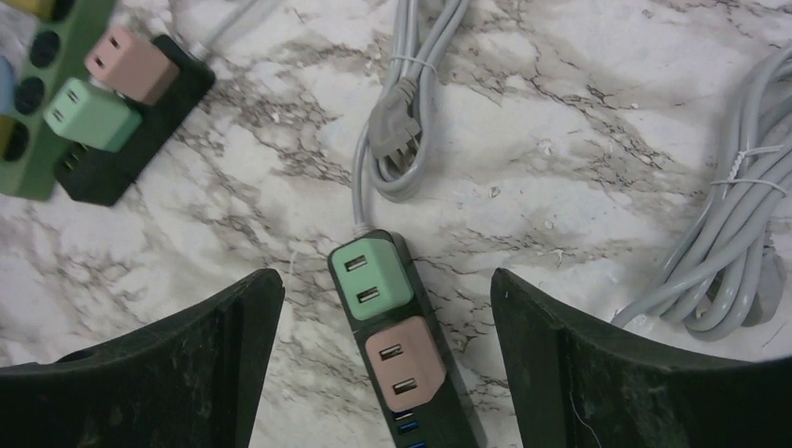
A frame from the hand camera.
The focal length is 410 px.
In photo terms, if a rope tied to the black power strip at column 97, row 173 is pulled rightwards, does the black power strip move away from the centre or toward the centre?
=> toward the centre
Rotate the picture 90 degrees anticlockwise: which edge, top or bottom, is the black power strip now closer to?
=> bottom
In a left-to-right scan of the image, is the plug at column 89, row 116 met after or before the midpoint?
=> before
